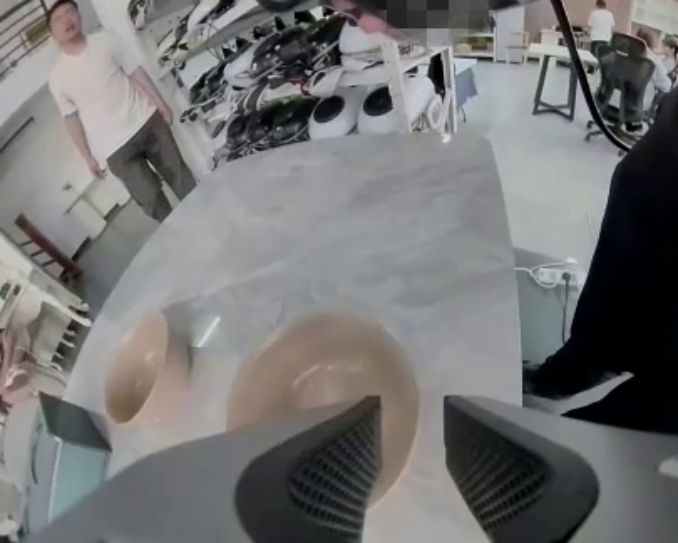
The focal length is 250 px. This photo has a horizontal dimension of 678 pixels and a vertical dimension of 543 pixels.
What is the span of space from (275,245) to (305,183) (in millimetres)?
129

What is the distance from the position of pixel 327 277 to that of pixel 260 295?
80 mm

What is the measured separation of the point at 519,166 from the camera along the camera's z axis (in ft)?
5.31

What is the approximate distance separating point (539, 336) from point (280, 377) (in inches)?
37.51

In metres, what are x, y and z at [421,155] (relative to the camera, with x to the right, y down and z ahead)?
(0.111, -0.171, 0.333)

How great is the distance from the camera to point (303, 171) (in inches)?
16.73

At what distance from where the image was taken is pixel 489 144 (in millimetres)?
295

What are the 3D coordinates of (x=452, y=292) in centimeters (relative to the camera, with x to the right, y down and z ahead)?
(9.3, 1.8, 19.3)

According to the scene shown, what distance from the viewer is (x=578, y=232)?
1.09 metres

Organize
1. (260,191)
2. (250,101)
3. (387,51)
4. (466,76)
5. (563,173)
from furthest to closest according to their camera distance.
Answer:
(466,76) → (563,173) → (250,101) → (387,51) → (260,191)

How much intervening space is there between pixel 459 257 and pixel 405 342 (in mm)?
93

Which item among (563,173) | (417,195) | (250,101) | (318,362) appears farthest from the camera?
(563,173)

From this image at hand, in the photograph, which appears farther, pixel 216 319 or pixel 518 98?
pixel 518 98

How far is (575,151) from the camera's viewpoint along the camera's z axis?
149.9cm

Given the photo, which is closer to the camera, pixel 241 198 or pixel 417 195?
pixel 417 195

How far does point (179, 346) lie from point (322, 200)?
0.24 metres

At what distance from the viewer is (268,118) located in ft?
5.14

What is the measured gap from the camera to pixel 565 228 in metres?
1.14

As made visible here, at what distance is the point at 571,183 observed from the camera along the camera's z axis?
4.328ft

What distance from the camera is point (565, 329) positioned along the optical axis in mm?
683

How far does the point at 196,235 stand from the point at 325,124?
3.486 ft

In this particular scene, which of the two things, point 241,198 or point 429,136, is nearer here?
point 429,136

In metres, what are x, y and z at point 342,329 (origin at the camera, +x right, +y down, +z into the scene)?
(0.002, 0.040, 0.177)
